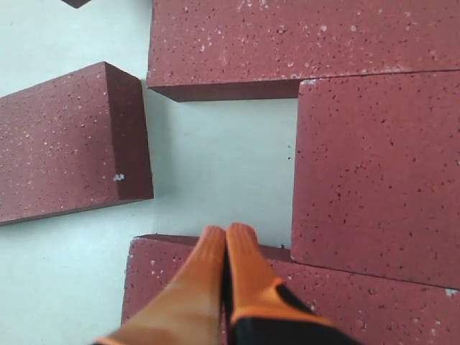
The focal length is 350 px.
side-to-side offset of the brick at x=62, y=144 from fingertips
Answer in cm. left 13.3
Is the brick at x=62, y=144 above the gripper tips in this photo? yes
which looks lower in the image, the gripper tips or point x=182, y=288 point x=182, y=288
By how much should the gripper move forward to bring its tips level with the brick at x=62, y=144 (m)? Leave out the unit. 0.177
